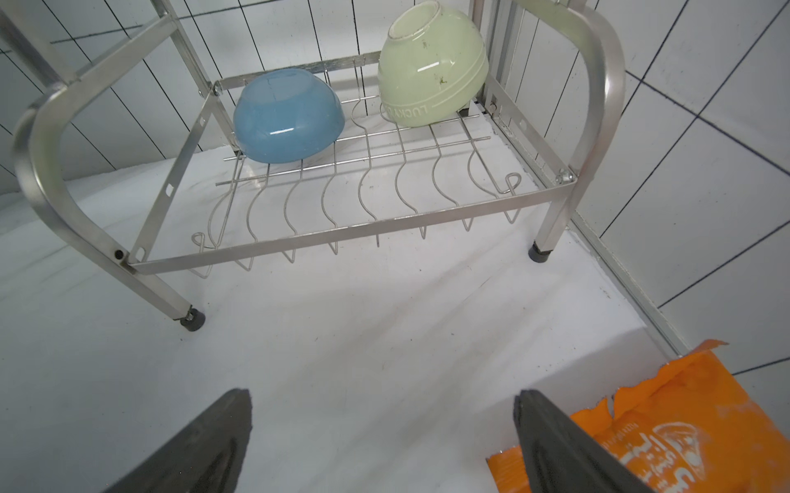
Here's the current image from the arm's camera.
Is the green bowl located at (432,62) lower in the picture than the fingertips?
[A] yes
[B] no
[B]
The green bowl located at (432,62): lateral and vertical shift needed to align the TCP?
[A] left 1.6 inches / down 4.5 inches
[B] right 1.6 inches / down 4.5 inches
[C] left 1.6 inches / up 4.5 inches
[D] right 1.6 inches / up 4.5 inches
[D]
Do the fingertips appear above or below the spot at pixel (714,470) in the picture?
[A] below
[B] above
[B]
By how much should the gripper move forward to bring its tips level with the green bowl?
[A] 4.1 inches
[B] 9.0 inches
[B]
